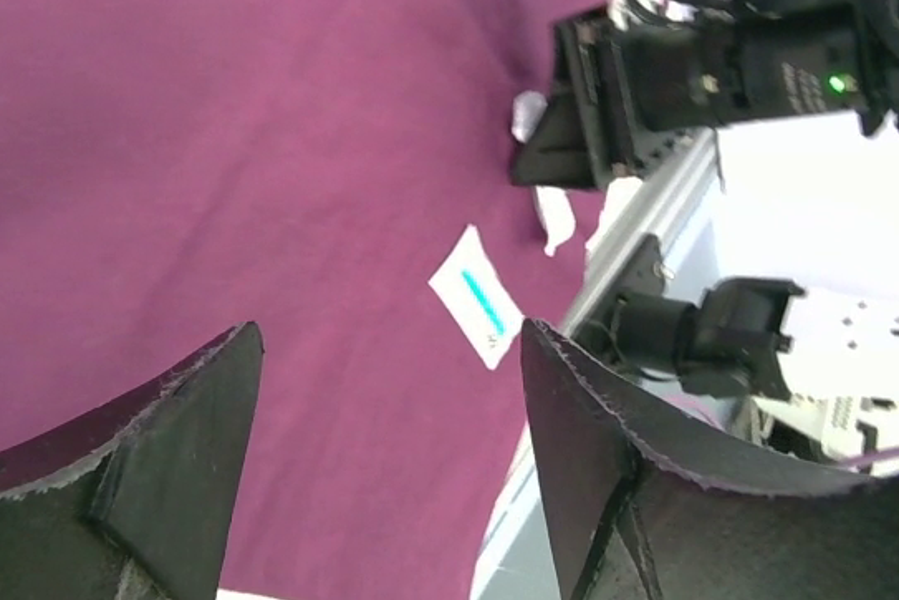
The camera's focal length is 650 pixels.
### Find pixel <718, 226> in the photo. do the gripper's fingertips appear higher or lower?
Lower.

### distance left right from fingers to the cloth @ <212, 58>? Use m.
Left 0.079 m.

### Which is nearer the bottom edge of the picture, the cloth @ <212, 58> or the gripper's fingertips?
The gripper's fingertips.

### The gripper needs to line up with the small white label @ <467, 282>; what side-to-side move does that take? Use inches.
Right 1.3 in.

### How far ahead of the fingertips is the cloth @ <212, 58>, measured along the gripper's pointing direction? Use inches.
5.7 in.

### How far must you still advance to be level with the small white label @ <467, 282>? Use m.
0.161 m.

